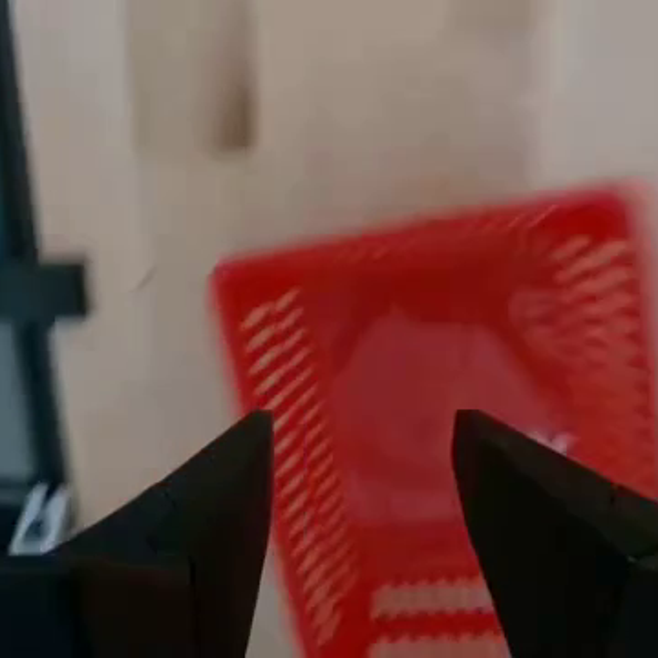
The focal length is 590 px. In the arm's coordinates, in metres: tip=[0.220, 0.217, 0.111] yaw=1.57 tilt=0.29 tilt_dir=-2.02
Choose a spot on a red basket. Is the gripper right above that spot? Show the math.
Red basket: pixel (472, 309)
Where the gripper would land: (414, 315)
Gap right in the image ≈ 0.020 m
Gap up in the image ≈ 0.003 m
Image right, in the arm's axes = (cos(yaw), sin(yaw)) = (cos(1.57), sin(1.57)) = (0.001, 1.000)
Image up, in the arm's axes = (-sin(yaw), cos(yaw)) = (-1.000, 0.001)
Move = gap right · image right + gap up · image up = 0.020 · (0.001, 1.000) + 0.003 · (-1.000, 0.001) = (-0.003, 0.020) m
Target = tip + move = (0.220, 0.217) + (-0.003, 0.020) = (0.217, 0.237) m
Distance to move = √((-0.003)² + 0.020²) = 0.02022 m
Lined up (within 0.02 m)? 0.02022 ≥ 0.02, so no
